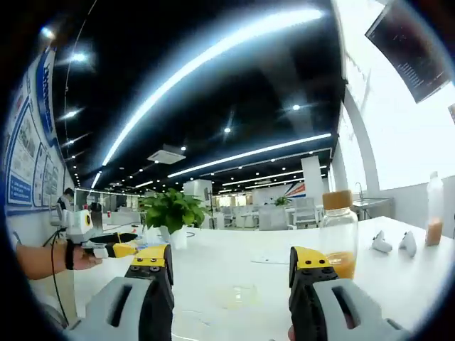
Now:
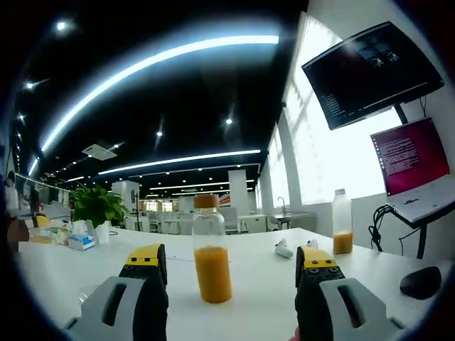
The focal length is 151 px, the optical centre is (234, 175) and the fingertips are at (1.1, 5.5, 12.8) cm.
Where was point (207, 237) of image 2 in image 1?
[343, 240]
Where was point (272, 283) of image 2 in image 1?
[377, 283]
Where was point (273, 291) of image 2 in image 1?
[381, 294]
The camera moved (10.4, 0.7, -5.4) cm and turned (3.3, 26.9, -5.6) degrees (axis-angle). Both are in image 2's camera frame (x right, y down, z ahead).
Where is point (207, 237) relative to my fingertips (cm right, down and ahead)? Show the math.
Match in image 1: (343, 240)
Lens distortion: too large to triangulate
Depth by eye: about 25.3 cm
Right of the camera: about -4.8 cm
Down from the camera: about 11.2 cm
From the fingertips = (right, down, depth) - fingertips = (-4.8, 11.2, 25.3) - (1.1, 5.5, 12.8) = (-5.9, 5.7, 12.5) cm
Between the fingers? no
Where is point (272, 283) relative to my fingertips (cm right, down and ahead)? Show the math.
Match in image 1: (377, 283)
Lens distortion: too large to triangulate
Depth by eye: about 27.9 cm
Right of the camera: about 8.9 cm
Down from the camera: about 25.4 cm
From the fingertips = (right, down, depth) - fingertips = (8.9, 25.4, 27.9) - (1.1, 5.5, 12.8) = (7.8, 19.9, 15.1) cm
Between the fingers? no
